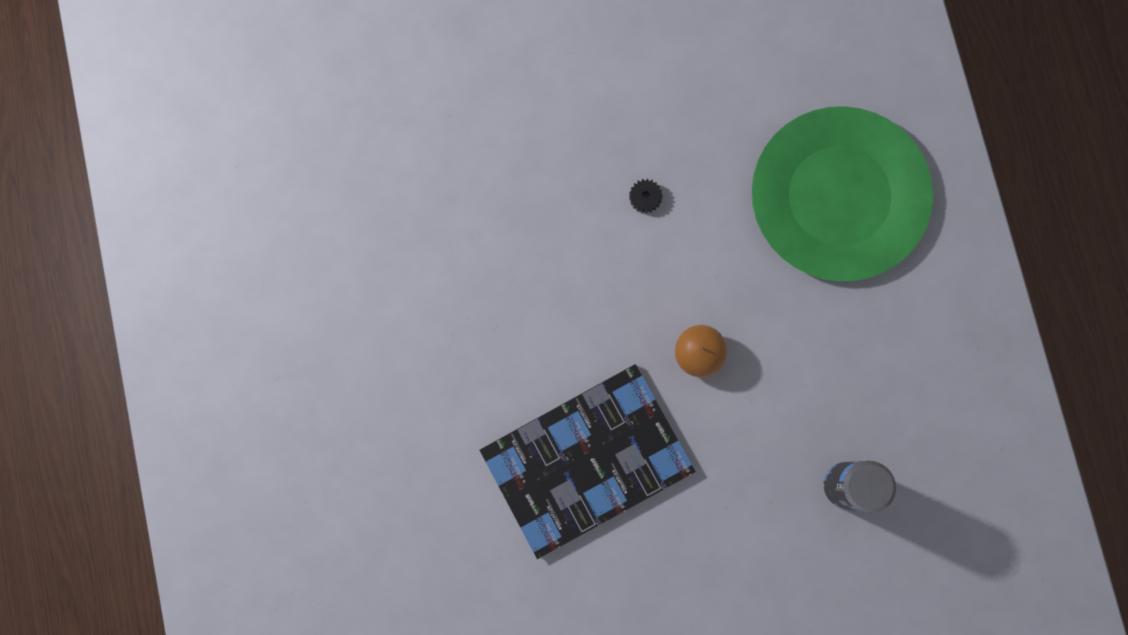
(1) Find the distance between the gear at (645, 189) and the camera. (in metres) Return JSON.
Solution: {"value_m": 1.35}
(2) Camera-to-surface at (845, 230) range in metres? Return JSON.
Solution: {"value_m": 1.34}
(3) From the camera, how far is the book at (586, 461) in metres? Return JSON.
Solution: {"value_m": 1.31}
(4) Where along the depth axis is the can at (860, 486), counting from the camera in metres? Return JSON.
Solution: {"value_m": 1.18}
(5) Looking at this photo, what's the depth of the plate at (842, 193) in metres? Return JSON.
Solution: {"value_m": 1.35}
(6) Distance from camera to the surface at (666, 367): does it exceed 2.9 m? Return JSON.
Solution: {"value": false}
